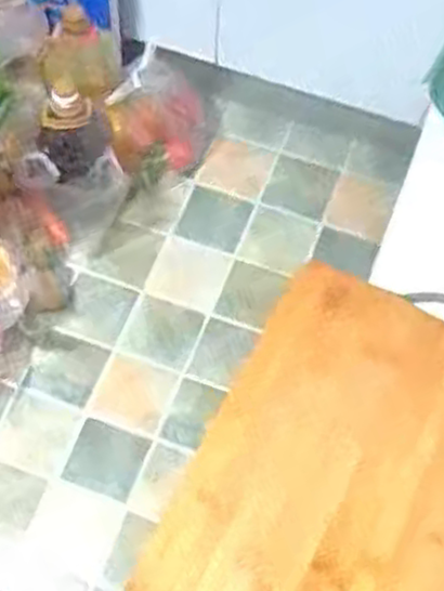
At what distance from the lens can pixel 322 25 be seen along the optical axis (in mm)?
1762

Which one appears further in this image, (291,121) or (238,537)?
(291,121)

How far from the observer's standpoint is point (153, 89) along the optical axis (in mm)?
1683

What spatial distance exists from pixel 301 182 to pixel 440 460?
124.3 centimetres

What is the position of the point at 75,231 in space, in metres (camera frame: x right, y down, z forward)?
(-0.300, -0.126, 1.614)

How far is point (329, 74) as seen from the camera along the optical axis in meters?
1.836

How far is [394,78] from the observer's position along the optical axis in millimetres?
1802

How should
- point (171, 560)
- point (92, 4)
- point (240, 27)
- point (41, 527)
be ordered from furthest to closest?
point (240, 27)
point (92, 4)
point (41, 527)
point (171, 560)

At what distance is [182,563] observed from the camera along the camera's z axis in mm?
612

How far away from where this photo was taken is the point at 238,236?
1.760 m

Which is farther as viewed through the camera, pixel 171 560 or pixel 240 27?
pixel 240 27

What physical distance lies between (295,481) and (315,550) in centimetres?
5.9

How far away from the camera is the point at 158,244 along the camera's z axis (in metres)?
1.724

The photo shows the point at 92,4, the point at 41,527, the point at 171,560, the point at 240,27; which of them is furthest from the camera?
the point at 240,27

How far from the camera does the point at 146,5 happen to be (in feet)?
5.716

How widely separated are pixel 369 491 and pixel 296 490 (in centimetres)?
6.1

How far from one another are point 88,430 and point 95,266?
0.364 m

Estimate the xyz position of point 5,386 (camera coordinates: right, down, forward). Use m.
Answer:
(-0.426, 0.181, 1.511)

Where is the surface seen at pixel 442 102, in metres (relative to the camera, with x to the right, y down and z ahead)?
(0.224, -0.192, 0.857)

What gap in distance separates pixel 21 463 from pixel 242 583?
3.147 feet

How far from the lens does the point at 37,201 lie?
1590mm

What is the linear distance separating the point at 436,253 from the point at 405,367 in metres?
0.217
